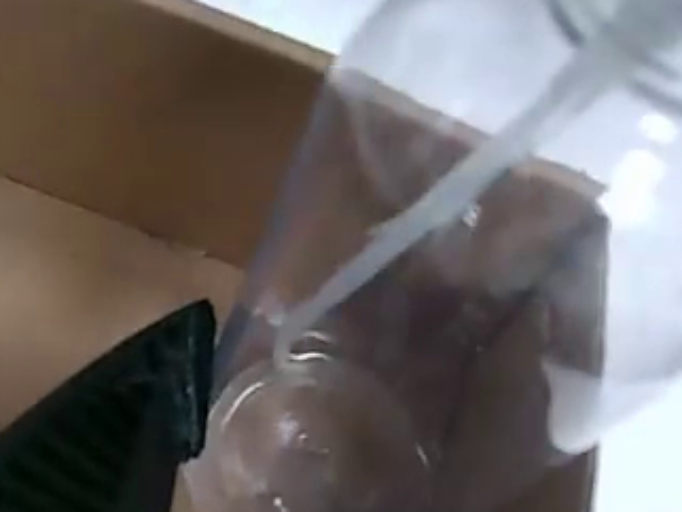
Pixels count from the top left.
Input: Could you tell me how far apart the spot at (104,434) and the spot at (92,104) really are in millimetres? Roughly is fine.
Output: 75 millimeters
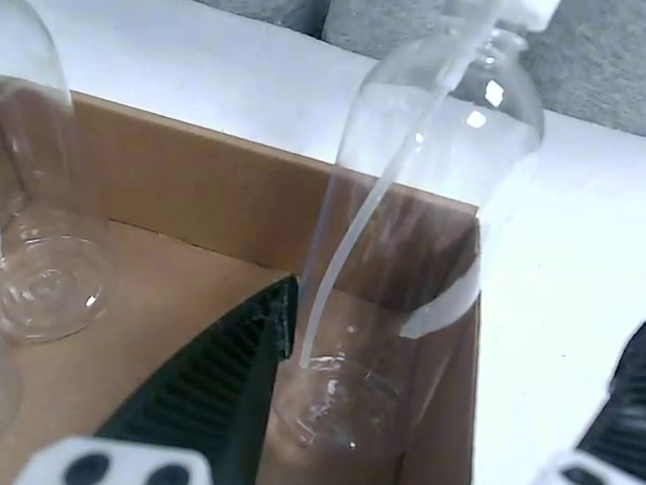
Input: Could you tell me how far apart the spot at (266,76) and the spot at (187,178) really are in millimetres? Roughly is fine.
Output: 129 millimeters
